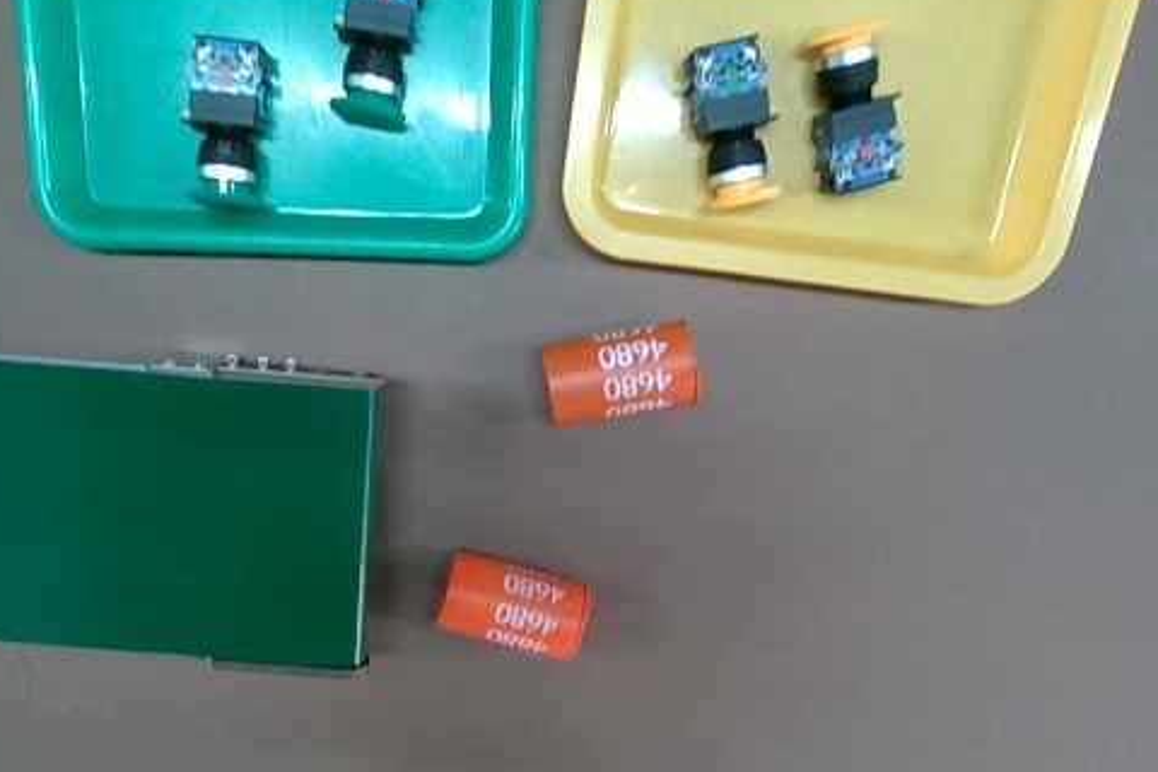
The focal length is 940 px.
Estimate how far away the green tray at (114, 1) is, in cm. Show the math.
Real span ≈ 25.2 cm
Edge pixels: (25, 94), (531, 94)
Apparent span = 531 − 25 = 506 px
Depth = focal length × real span ÷ apparent span = 940 × 25.2 ÷ 506 = 46.8 cm
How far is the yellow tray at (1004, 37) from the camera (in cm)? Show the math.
Real span ≈ 26.5 cm
Edge pixels: (583, 57), (1100, 120)
Apparent span = √((1100 − 583)² + (120 − 57)²) = 521 px
Depth = focal length × real span ÷ apparent span = 940 × 26.5 ÷ 521 = 47.8 cm
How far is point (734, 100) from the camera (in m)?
0.459
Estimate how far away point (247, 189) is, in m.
0.482
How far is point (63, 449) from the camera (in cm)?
46.2
